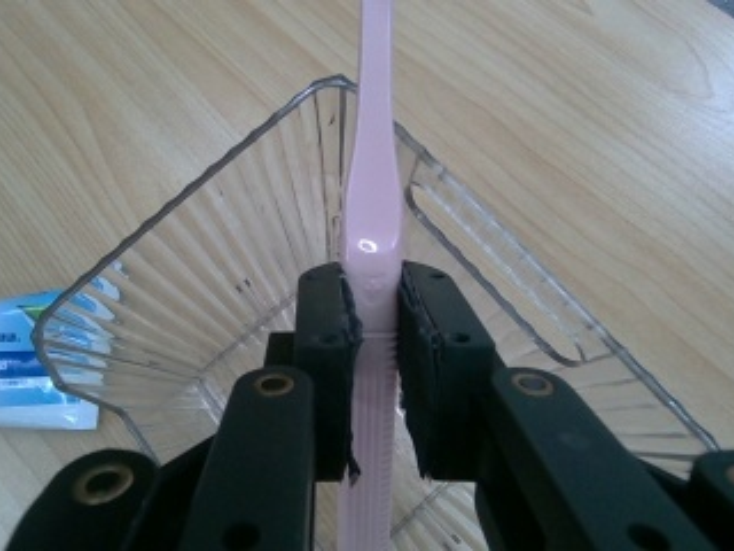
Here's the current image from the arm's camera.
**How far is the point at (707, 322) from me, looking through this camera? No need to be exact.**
9 in

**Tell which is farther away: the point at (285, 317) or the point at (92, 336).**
The point at (285, 317)

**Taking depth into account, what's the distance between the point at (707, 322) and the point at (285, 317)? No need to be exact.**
7 in

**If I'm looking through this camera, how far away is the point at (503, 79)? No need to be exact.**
10 in

